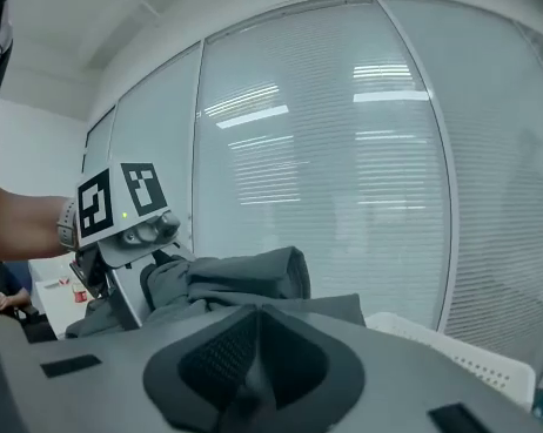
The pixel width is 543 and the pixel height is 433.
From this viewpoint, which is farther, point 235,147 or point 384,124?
point 235,147

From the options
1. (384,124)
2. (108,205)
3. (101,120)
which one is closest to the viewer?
(108,205)

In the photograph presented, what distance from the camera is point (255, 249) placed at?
73.6 cm

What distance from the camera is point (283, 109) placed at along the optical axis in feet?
2.292

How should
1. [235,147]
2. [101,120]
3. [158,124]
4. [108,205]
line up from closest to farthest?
[108,205] < [235,147] < [158,124] < [101,120]

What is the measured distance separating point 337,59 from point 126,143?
1.523m

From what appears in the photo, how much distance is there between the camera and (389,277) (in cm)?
57.6

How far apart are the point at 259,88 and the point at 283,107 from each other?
0.178 m

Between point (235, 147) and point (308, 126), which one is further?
point (235, 147)

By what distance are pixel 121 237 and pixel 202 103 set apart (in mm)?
988

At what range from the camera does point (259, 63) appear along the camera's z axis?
73.6 cm

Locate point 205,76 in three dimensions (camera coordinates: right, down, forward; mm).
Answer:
(-376, -824, 838)

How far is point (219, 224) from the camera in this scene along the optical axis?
792mm

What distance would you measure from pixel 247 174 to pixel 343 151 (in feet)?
1.311

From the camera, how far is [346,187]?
62.7 cm

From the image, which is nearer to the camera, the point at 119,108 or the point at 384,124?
the point at 384,124

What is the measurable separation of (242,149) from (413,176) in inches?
27.18

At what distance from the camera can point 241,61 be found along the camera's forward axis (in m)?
0.767

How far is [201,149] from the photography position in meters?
0.828

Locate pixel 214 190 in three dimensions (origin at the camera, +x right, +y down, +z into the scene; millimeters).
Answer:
(-266, -122, 800)

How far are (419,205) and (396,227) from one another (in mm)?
114

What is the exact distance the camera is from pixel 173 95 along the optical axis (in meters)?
0.916

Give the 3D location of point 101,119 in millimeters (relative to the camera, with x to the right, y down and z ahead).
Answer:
(-1920, -1127, 1362)
